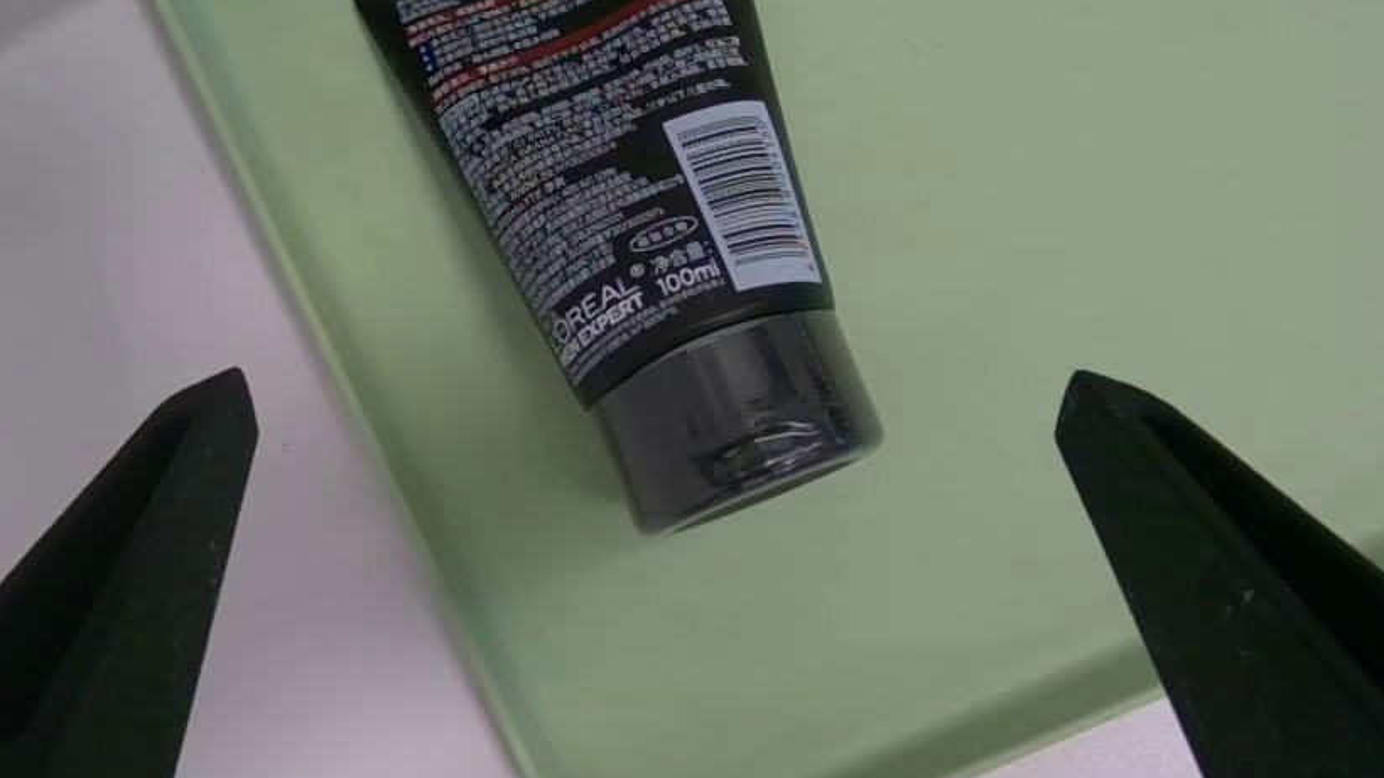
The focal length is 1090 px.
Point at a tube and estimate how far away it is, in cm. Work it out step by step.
Position in the image: (615, 144)
Edges: (506, 266), (786, 136)
Size in pixels = √((786 - 506)² + (266 - 136)²) = 309 px
Actual size ≈ 5.6 cm
Distance from the camera = focal length · actual size / size in pixels = 1090 · 5.6 / 309 = 19.8 cm
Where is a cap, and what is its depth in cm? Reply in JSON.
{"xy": [738, 421], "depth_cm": 18.2}
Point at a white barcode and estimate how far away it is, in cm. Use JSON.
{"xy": [743, 196], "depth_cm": 18.8}
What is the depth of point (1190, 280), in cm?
21.9
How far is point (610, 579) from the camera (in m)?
0.23
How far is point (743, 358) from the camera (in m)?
0.18
